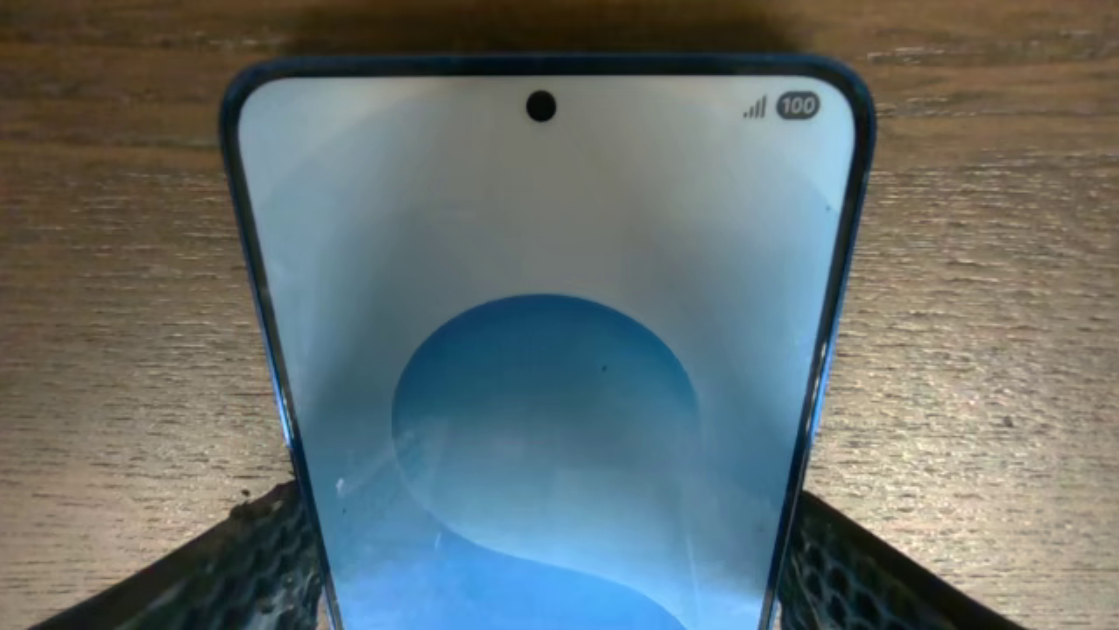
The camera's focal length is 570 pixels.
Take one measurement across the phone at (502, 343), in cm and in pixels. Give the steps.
Actual size ≈ 7.2 cm
Endpoints: (266, 343), (831, 343)
Size in pixels = 831 - 266 = 565 px
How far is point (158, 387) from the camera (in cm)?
9.0
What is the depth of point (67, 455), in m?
0.095
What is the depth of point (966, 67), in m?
0.071
